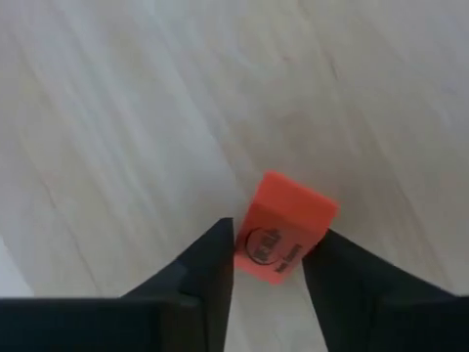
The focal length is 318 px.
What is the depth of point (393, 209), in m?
0.11
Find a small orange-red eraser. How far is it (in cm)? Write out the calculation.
Position in the image: (280, 228)
Opposite edges: (246, 214), (313, 247)
Size in pixels = sqrt((313 - 246)^2 + (247 - 214)^2) = 75 px
Physical size ≈ 2.1 cm
Depth = focal length * physical size / size in pixels = 318 * 2.1 / 75 = 8.9 cm
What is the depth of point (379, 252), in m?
0.11
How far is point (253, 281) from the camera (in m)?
0.11
